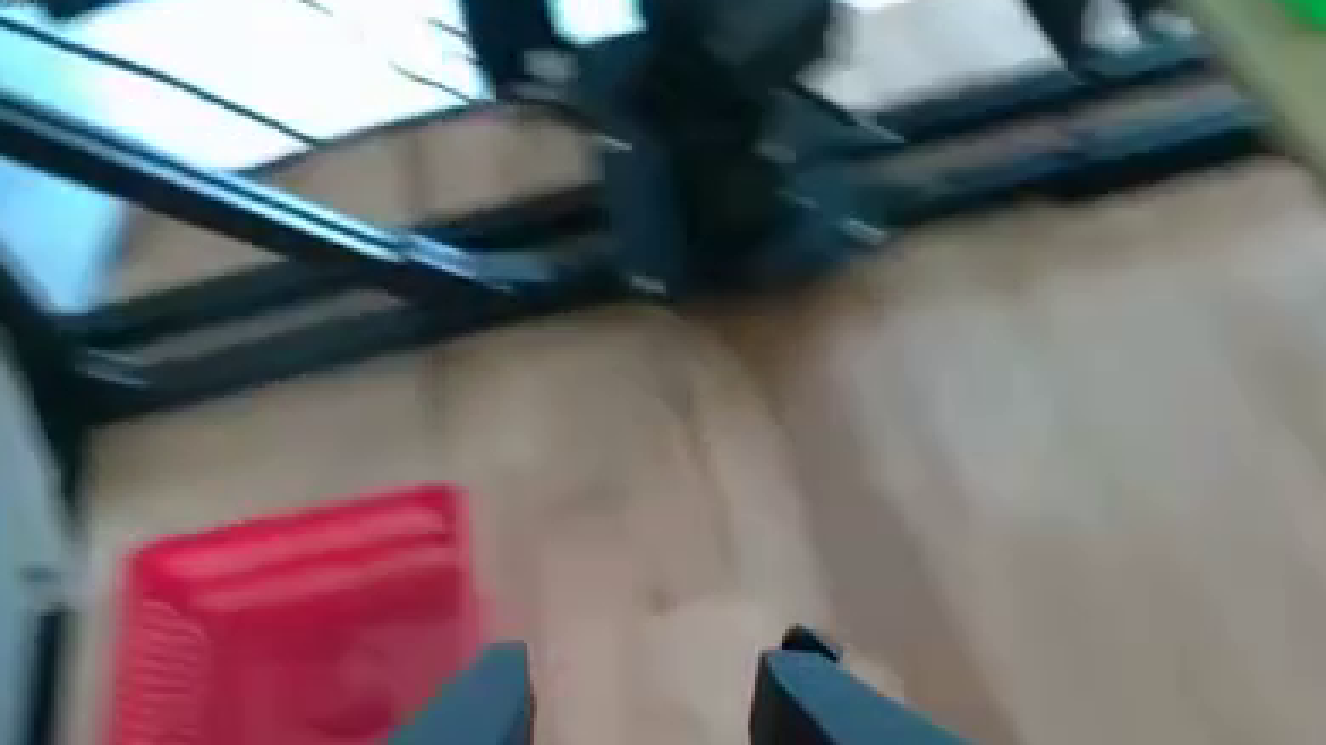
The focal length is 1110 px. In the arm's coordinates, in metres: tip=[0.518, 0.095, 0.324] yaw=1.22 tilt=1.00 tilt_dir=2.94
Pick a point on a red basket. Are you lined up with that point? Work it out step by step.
Red basket: pixel (300, 614)
Going straight down, the gripper lands: below the image
Error right in the image ≈ -0.191 m
Error up in the image ≈ 0.195 m
Image right, in the arm's axes = (cos(yaw), sin(yaw)) = (cos(1.22), sin(1.22)) = (0.344, 0.939)
Image up, in the arm's axes = (-sin(yaw), cos(yaw)) = (-0.939, 0.344)
Move = error right × image right + error up × image up = -0.191 × (0.344, 0.939) + 0.195 × (-0.939, 0.344) = (-0.249, -0.112) m
Target = tip + move = (0.518, 0.095) + (-0.249, -0.112) = (0.269, -0.017) m
Distance to move = √((-0.249)² + (-0.112)²) = 0.273 m
Lined up (within 0.02 m)? 0.273 ≥ 0.02, so no
